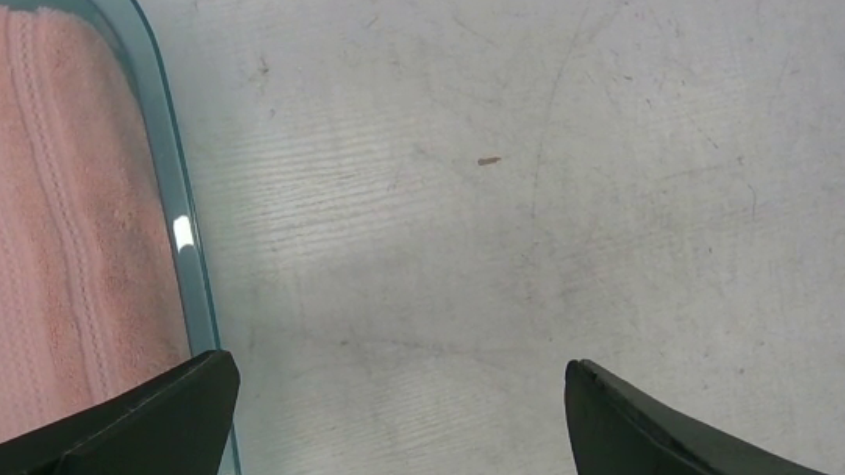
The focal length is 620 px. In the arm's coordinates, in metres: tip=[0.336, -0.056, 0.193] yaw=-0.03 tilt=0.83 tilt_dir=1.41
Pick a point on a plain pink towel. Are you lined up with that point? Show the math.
Plain pink towel: pixel (52, 291)
Spot straight below the gripper: (367, 311)
Gap right in the picture ~ -0.122 m
Gap up in the picture ~ 0.014 m
Picture right, in the arm's axes = (cos(yaw), sin(yaw)) = (cos(-0.03), sin(-0.03)) = (1.000, -0.030)
Picture up, in the arm's axes = (-sin(yaw), cos(yaw)) = (0.030, 1.000)
Move = gap right * picture right + gap up * picture up = -0.122 * (1.000, -0.030) + 0.014 * (0.030, 1.000) = (-0.122, 0.018) m
Goal = tip + move = (0.336, -0.056) + (-0.122, 0.018) = (0.214, -0.038) m
Distance to move = sqrt((-0.122)**2 + 0.018**2) = 0.123 m
Lined up (within 0.02 m)? 0.123 >= 0.02, so no
